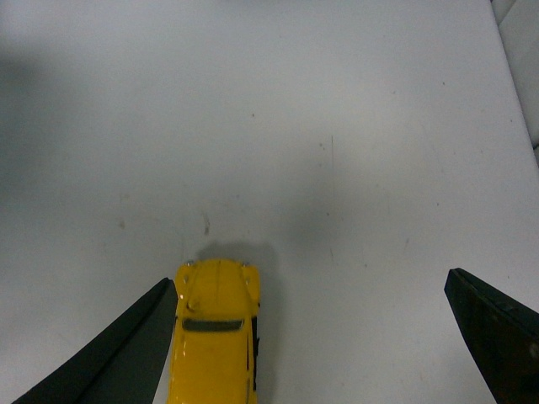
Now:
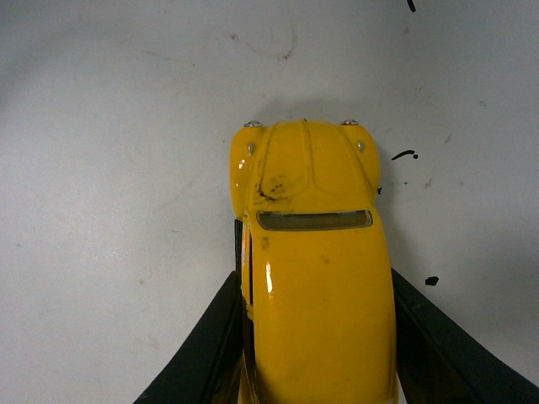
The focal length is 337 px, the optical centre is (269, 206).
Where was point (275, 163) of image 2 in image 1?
moved
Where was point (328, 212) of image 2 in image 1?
moved
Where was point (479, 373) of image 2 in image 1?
on the gripper
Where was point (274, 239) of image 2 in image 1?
moved
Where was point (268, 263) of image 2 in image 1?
moved
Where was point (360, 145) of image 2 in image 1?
moved
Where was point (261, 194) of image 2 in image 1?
moved
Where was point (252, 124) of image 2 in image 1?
moved
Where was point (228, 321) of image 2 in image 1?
on the gripper
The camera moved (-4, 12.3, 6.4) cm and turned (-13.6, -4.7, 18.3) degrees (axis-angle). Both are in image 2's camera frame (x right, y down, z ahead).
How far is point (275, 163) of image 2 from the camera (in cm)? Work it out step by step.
In image 1: it moved, so can't triangulate
Depth: about 9.1 cm
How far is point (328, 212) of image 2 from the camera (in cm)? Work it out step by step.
In image 1: it moved, so can't triangulate
Depth: about 8.7 cm
